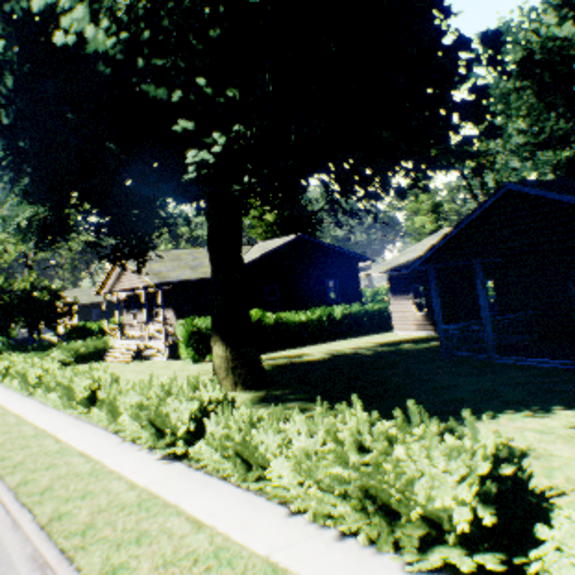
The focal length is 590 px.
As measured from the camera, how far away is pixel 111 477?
1168 cm

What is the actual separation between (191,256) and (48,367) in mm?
15448

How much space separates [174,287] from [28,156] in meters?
25.0

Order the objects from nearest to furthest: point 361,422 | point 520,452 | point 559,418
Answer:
1. point 520,452
2. point 361,422
3. point 559,418

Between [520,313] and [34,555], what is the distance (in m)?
21.7

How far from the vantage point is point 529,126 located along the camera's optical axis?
37.6 m

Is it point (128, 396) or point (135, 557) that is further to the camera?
point (128, 396)

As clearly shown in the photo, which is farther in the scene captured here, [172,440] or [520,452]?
[172,440]

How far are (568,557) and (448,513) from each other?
1.16m

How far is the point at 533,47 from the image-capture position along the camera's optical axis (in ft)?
104

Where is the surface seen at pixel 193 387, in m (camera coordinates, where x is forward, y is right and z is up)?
(13.65, -2.20, -2.22)

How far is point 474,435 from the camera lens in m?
8.01

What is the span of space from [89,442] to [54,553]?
680cm

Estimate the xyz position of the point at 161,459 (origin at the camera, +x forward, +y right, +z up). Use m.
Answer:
(12.70, -2.70, -3.57)

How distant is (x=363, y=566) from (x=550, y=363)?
547 inches

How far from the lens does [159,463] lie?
40.8 feet

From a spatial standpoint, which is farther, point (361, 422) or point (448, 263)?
point (448, 263)

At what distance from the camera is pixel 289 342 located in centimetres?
3396

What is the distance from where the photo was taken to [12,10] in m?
16.6

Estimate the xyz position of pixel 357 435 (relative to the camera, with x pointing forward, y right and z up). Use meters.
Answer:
(8.49, 0.93, -2.00)

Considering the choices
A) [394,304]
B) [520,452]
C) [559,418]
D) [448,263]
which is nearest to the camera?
[520,452]

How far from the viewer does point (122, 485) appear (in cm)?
1114

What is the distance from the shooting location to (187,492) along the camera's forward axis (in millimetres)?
10404
